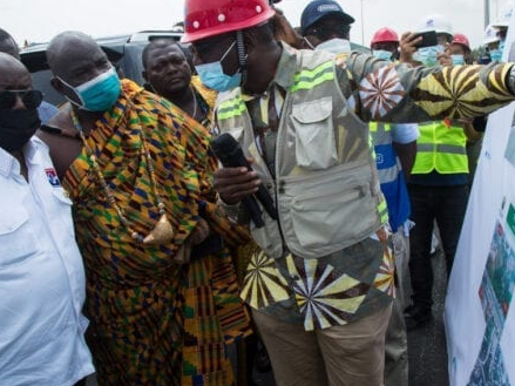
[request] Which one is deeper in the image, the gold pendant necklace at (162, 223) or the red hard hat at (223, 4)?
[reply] gold pendant necklace
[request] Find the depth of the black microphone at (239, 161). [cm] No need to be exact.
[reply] 143
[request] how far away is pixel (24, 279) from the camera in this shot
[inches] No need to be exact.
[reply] 55
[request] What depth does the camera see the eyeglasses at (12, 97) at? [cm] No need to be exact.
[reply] 147
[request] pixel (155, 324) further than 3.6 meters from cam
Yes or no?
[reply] no
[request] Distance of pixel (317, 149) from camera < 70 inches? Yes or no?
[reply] yes
